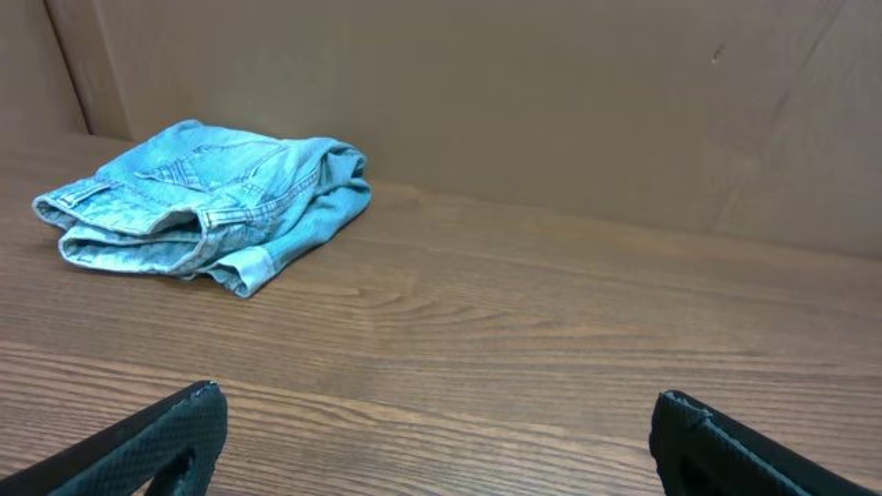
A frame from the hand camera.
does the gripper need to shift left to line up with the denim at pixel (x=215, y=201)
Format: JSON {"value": true}
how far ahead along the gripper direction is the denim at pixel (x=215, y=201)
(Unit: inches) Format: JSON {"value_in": 10.6}
